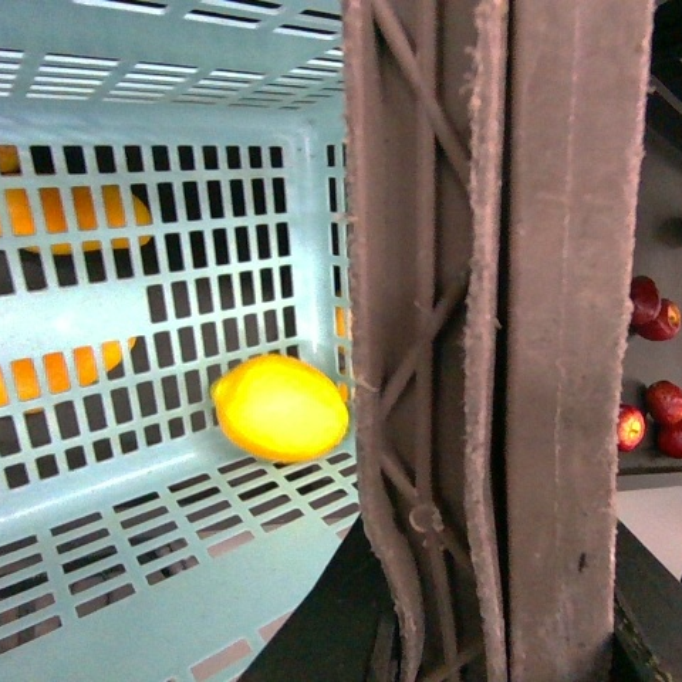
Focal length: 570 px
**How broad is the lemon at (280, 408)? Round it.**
7 cm

